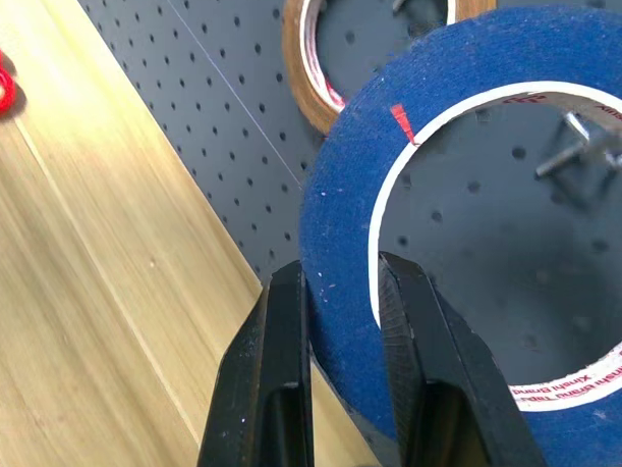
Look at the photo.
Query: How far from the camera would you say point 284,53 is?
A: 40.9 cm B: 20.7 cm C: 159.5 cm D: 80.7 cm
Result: B
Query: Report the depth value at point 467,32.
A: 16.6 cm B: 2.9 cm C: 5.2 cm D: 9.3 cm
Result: D
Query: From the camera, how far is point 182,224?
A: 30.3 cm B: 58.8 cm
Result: A
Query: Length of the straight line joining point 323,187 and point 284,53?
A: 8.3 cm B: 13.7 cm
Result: B
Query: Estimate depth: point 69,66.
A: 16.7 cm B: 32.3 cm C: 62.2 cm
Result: B
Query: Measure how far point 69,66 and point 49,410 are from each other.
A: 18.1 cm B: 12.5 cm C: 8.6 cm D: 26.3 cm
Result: D
